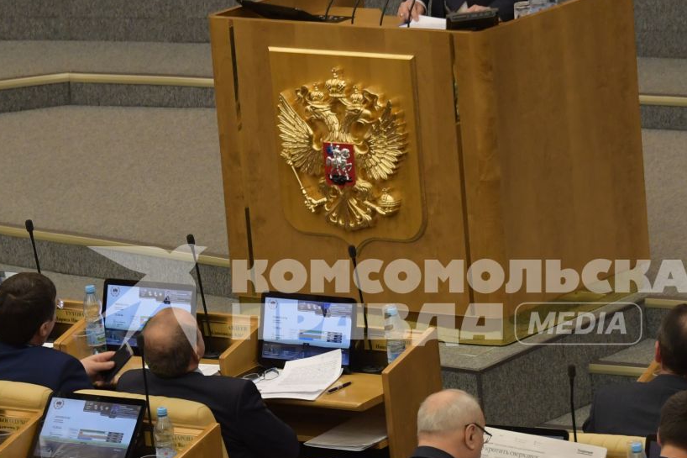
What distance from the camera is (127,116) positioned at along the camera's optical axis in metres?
20.5

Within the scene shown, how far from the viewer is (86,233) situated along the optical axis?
16753 mm

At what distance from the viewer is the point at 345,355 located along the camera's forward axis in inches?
520

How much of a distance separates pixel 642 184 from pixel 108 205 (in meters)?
3.56

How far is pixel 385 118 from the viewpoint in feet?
43.8

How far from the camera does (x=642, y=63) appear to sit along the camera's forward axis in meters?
19.9

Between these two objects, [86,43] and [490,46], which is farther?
[86,43]

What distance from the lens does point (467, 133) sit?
519 inches

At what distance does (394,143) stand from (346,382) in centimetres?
84

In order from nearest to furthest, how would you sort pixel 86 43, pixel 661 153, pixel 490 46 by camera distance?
pixel 490 46 < pixel 661 153 < pixel 86 43

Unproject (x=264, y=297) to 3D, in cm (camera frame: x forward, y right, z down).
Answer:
(1344, -25, 22)

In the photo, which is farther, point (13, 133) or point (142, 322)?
point (13, 133)

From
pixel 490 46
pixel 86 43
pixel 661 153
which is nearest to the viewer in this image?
pixel 490 46

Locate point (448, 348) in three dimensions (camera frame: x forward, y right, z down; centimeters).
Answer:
(1404, 35, 39)

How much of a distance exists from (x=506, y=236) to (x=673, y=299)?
1710 millimetres

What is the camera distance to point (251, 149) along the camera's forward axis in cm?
1408

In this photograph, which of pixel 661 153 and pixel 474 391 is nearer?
pixel 474 391

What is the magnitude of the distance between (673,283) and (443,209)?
1981mm

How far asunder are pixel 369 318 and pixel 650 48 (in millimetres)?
6612

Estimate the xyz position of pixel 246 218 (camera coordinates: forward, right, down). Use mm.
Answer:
(14275, -326, -37)

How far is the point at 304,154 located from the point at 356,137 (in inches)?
12.6

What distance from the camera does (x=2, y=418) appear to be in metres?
12.2

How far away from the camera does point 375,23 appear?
1428 centimetres
